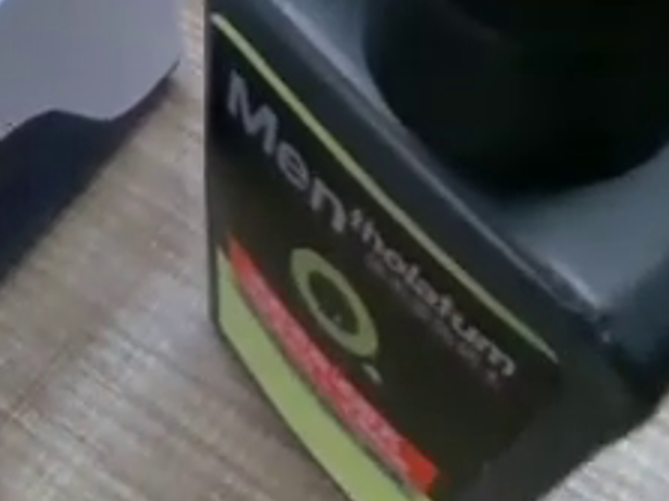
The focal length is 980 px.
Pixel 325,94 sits 0.096 m from the camera.
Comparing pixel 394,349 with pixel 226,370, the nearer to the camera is pixel 394,349.
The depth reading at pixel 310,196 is 0.110 m.
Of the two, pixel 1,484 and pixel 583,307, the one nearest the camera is pixel 583,307.
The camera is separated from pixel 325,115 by 0.098 m.
